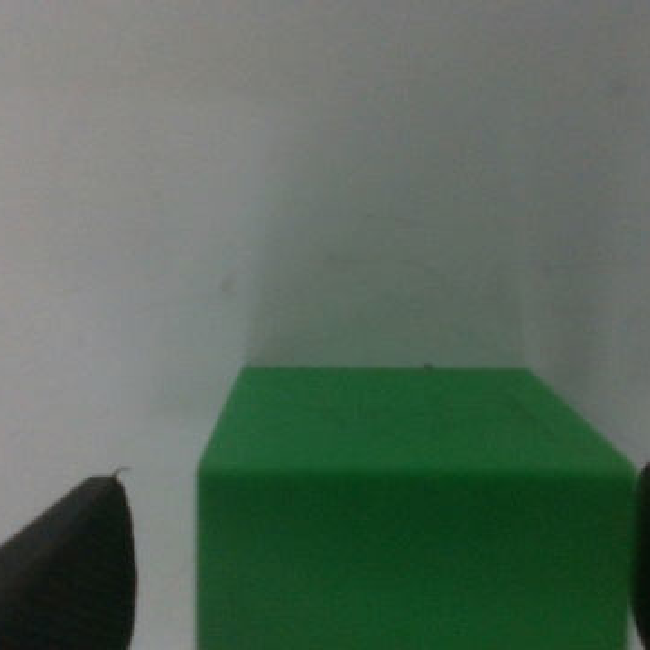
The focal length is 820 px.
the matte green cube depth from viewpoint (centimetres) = 10
